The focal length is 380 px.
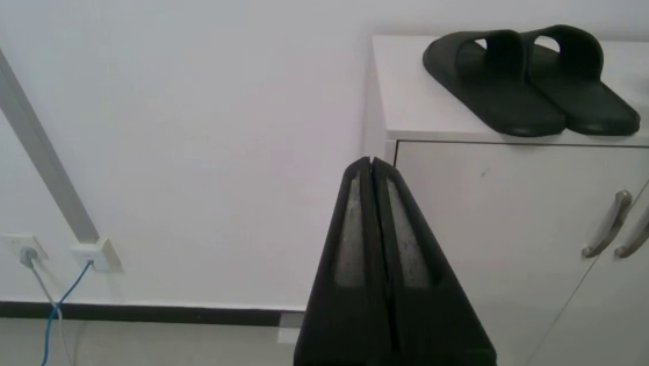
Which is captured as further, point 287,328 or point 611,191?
point 287,328

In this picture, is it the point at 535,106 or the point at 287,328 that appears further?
the point at 287,328

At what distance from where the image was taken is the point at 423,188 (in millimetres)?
299

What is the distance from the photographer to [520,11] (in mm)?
446

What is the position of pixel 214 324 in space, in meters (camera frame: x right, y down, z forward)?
(-0.239, 0.306, 0.819)

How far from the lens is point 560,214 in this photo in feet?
1.04

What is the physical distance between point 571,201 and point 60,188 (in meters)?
0.69

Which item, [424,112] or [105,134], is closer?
[424,112]

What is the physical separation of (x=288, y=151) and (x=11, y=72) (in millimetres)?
369

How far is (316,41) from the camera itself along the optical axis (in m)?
0.47

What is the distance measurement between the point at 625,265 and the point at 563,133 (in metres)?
0.19

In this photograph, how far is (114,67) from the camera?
494 mm

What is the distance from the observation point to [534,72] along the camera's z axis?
1.080 ft

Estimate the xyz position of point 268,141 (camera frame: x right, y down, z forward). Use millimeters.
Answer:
(-81, -60, 551)

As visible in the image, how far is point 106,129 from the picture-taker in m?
0.55

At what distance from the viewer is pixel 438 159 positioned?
0.926 feet

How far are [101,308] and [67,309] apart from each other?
0.242ft

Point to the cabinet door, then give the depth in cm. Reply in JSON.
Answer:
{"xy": [494, 241], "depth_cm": 33.7}
